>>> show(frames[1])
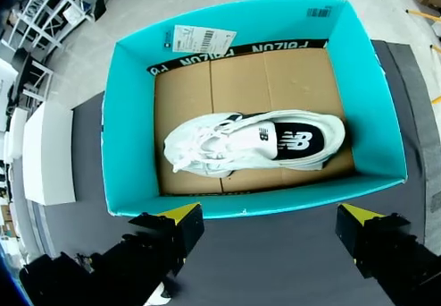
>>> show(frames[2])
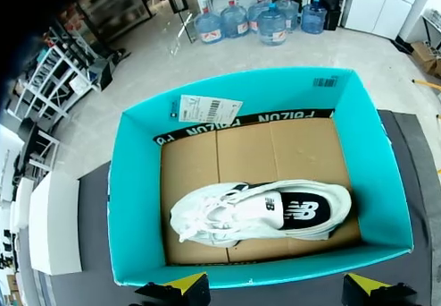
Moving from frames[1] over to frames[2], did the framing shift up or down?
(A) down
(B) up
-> (B)
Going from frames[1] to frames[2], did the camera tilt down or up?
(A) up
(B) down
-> (A)
